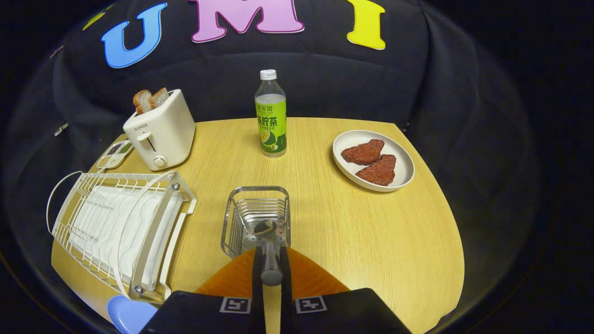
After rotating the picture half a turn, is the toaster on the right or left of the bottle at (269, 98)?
right
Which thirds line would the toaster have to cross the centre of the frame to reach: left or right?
right
